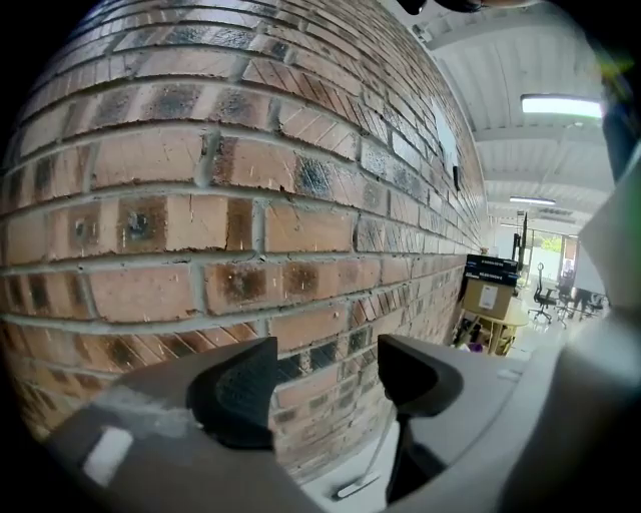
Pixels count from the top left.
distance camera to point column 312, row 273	17.0 cm.
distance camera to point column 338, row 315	20.3 cm.
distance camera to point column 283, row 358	16.5 cm.
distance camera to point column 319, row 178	15.5 cm.
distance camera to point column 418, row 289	35.0 cm.
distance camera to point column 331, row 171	16.1 cm.
